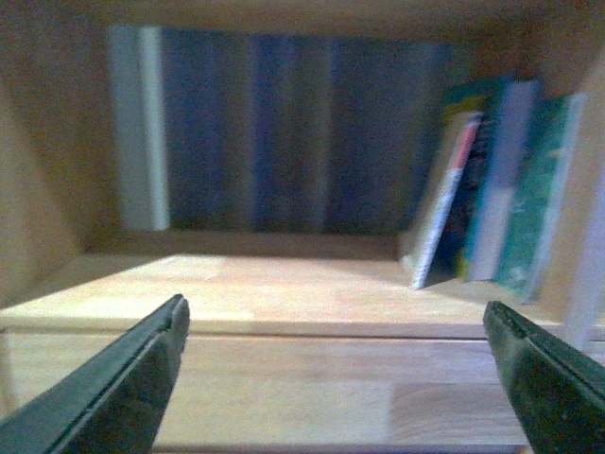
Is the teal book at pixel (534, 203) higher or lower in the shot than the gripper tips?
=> In the shot, the teal book at pixel (534, 203) appears higher than the gripper tips.
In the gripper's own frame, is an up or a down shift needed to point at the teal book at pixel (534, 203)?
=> The gripper should go down.
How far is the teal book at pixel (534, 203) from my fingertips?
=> The gap is 0.385 m.
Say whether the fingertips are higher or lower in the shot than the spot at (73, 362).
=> The fingertips are higher in the shot.
